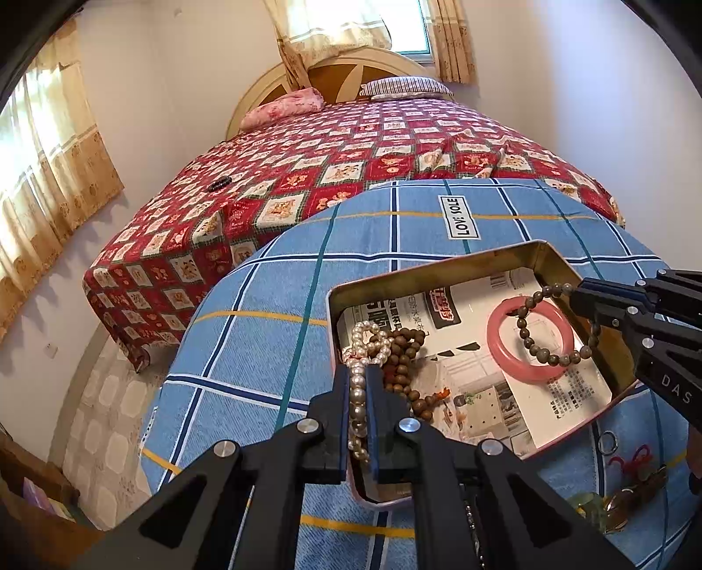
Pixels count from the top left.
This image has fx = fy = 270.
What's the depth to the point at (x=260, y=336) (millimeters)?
Approximately 228mm.
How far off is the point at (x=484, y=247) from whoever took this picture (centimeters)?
Depth: 26.0cm.
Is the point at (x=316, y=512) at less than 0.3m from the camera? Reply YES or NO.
YES.
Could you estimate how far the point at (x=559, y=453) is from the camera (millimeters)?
It's about 120mm away.
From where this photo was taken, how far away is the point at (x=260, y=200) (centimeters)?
About 47.9cm.
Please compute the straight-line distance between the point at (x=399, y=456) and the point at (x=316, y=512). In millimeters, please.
Just about 111mm.
